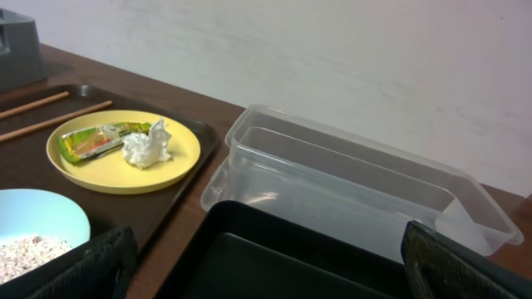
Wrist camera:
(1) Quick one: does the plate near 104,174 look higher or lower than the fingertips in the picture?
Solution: higher
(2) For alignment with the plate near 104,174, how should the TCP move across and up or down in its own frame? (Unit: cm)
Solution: left: 19.4 cm, then down: 9.2 cm
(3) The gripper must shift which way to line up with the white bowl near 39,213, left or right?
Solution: left
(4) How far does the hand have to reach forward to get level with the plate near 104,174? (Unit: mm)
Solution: 208 mm
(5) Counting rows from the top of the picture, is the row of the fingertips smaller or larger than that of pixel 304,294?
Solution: smaller
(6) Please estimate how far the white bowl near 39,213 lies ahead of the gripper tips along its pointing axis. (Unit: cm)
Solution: 11.2 cm
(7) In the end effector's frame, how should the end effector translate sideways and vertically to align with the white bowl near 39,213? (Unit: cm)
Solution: left: 19.3 cm, then down: 7.5 cm
